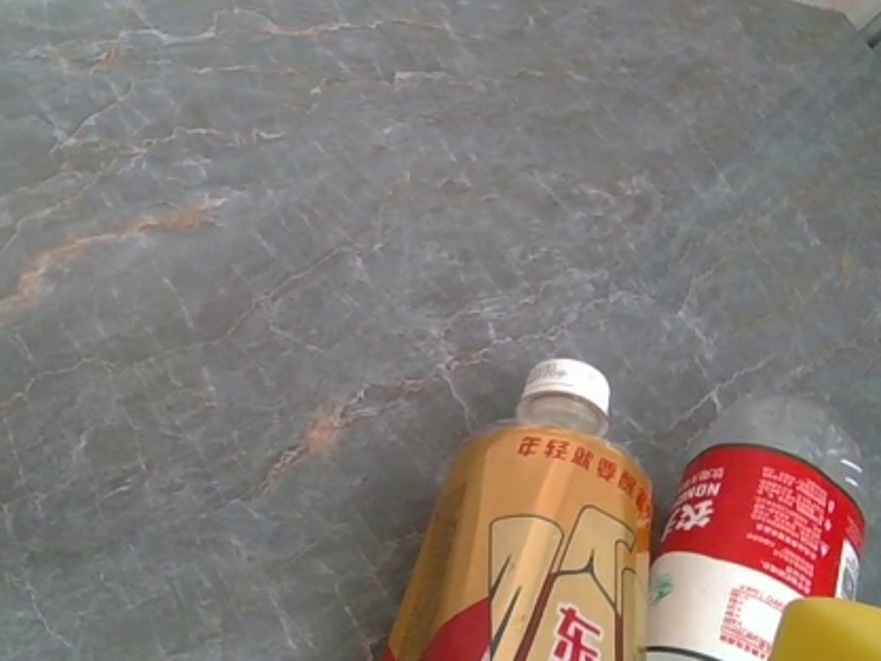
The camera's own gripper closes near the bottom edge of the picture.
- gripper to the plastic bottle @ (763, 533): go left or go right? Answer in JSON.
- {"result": "right"}
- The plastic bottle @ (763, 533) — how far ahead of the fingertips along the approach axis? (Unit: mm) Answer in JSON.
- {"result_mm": 145}
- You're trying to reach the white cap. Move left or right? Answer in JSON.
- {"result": "right"}
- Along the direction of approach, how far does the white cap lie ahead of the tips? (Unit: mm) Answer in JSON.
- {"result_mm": 182}
